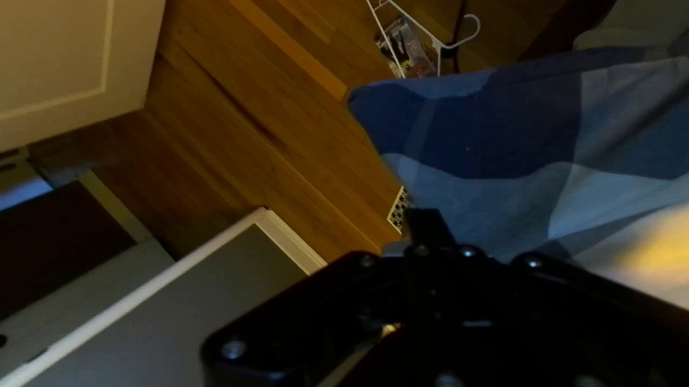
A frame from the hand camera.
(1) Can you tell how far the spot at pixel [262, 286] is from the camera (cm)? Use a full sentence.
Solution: Seen from the camera, the spot at pixel [262, 286] lies at a depth of 158 cm.
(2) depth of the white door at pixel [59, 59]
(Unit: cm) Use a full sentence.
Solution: Seen from the camera, the white door at pixel [59, 59] lies at a depth of 142 cm.
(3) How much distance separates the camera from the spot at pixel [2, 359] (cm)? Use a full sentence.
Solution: From the viewpoint of this photo, the spot at pixel [2, 359] is 215 cm away.
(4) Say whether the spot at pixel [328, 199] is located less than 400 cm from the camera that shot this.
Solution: Yes.
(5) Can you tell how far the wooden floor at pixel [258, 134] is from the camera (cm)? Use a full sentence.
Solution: The estimated depth of the wooden floor at pixel [258, 134] from the camera is 160 cm.
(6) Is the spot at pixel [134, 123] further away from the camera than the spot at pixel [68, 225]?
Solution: No.
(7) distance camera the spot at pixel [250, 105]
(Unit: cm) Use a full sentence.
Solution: The camera is separated from the spot at pixel [250, 105] by 155 cm.
